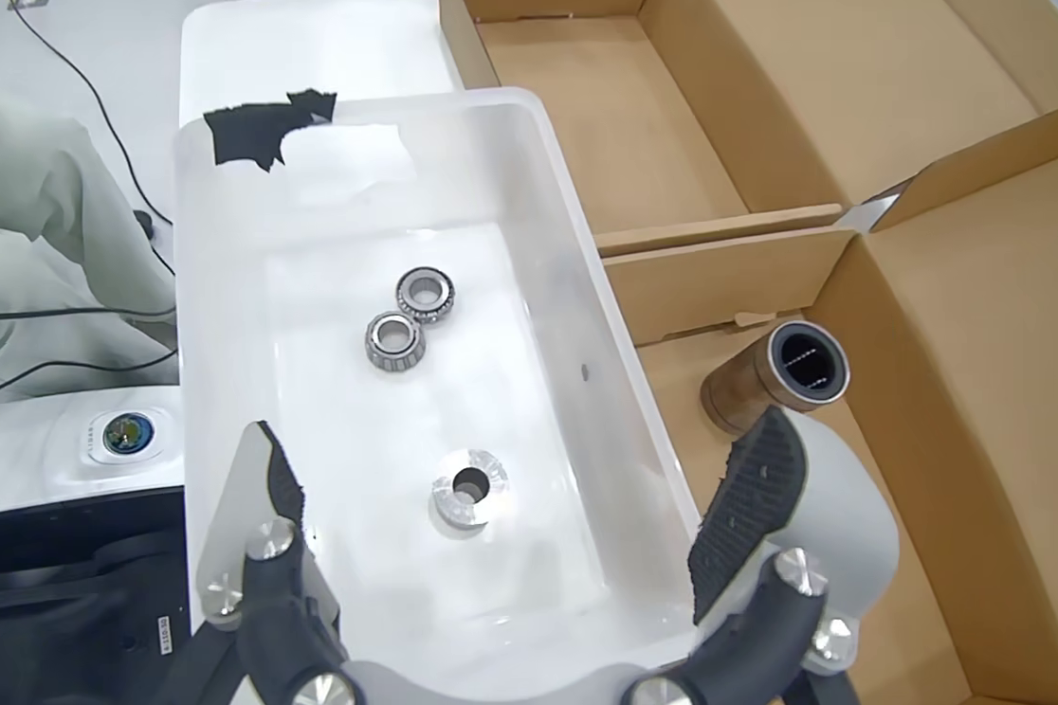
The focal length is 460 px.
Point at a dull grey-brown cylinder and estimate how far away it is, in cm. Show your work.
Location: (795, 368)
Edge pixels: (704, 408), (841, 347)
Size in pixels = √((841 − 704)² + (408 − 347)²) = 150 px
Actual size ≈ 8.5 cm
Depth = focal length × actual size / size in pixels = 460 × 8.5 / 150 = 26.1 cm
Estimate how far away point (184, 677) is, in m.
0.073
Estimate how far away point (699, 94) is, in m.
0.386
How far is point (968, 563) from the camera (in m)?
0.251
